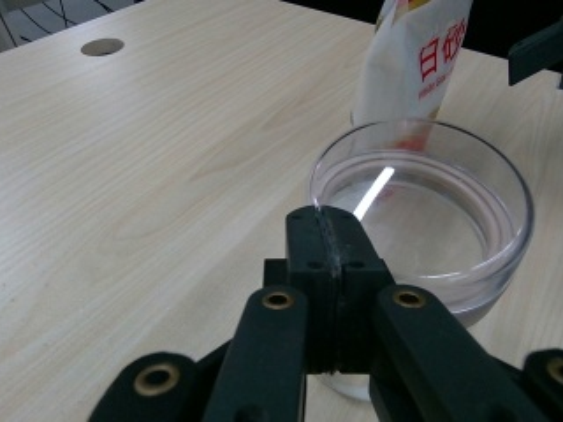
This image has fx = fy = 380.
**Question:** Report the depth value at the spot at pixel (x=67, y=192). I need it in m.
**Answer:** Along the camera's viewing axis, the spot at pixel (x=67, y=192) is 0.270 meters out.

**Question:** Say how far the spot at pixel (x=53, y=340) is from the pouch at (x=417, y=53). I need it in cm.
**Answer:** In the real scene, the spot at pixel (x=53, y=340) and the pouch at (x=417, y=53) are separated by 23.5 centimeters, point to point.

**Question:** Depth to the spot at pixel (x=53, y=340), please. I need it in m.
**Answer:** The distance from the camera to the spot at pixel (x=53, y=340) is 0.198 meters.

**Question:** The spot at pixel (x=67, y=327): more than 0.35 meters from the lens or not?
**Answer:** Nope

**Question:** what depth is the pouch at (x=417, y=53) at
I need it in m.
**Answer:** In this image, the depth of the pouch at (x=417, y=53) is roughly 0.186 meters.

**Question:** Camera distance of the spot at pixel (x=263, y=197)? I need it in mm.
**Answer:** The camera is separated from the spot at pixel (x=263, y=197) by 273 millimeters.

